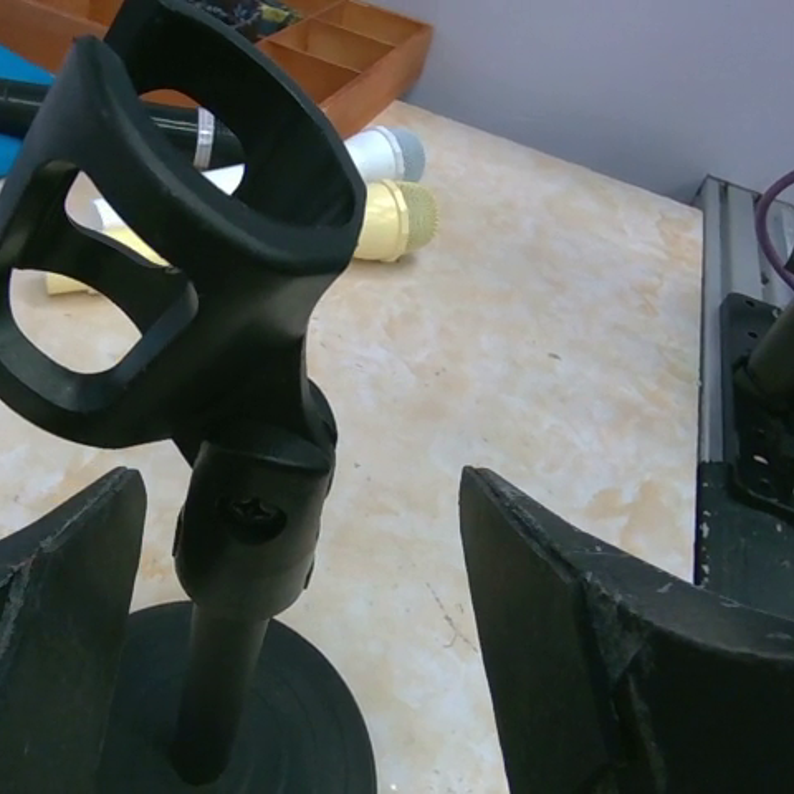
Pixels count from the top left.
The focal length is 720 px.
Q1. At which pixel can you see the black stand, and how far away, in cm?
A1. column 248, row 331, 8 centimeters

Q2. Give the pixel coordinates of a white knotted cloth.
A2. I can't spot any white knotted cloth.

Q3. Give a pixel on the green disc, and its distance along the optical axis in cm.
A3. I can't see the green disc here.

